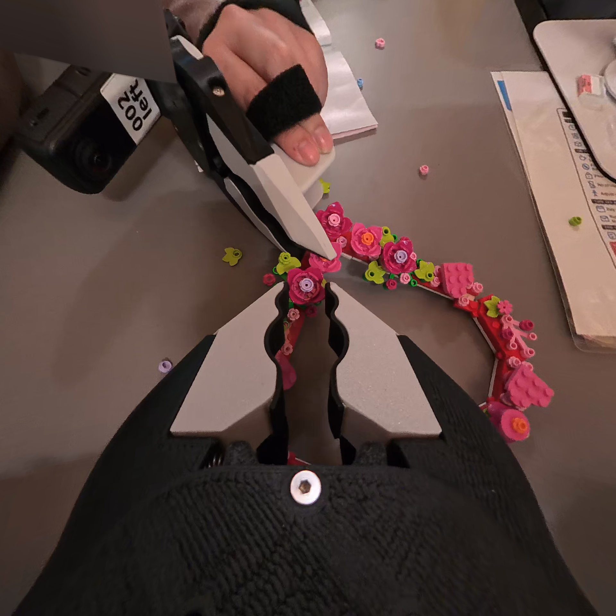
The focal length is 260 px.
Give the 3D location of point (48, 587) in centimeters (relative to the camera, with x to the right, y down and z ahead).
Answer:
(-4.2, 4.5, 4.2)

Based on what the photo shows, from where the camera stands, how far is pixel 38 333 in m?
0.182

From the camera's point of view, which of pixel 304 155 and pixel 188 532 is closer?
pixel 188 532

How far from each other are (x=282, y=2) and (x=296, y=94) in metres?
0.069

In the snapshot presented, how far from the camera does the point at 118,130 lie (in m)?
0.163

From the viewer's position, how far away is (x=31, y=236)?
20.4cm

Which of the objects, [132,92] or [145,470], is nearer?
[145,470]

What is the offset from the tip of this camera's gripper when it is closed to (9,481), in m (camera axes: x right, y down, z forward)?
(-0.179, 0.118, 0.002)

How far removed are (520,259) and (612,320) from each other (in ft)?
0.238

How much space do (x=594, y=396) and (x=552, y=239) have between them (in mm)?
121

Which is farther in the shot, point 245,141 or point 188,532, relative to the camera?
point 245,141

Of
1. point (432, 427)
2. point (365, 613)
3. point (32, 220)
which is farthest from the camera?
point (32, 220)

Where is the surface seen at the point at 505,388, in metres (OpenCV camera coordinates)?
(0.121, 0.049, 0.159)

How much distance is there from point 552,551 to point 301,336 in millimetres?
149

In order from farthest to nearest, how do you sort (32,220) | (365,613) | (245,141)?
(32,220) → (245,141) → (365,613)

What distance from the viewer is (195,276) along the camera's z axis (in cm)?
19.8

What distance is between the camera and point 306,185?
0.495 ft

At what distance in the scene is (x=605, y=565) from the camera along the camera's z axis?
0.487 ft

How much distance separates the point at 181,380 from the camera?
7.8 centimetres

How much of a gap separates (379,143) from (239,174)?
0.157m

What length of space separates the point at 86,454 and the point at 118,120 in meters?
0.208

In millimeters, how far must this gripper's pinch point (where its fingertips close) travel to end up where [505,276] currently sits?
163

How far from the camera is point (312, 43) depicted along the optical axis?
16.0 centimetres

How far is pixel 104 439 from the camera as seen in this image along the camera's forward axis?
0.163 meters

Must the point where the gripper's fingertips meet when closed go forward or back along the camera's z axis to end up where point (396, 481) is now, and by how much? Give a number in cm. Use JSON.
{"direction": "back", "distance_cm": 10.2}

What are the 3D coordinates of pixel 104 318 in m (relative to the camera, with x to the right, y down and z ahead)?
(-0.147, 0.008, 0.186)

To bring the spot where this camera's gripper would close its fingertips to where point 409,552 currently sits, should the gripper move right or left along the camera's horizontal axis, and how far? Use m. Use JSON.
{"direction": "right", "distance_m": 0.017}
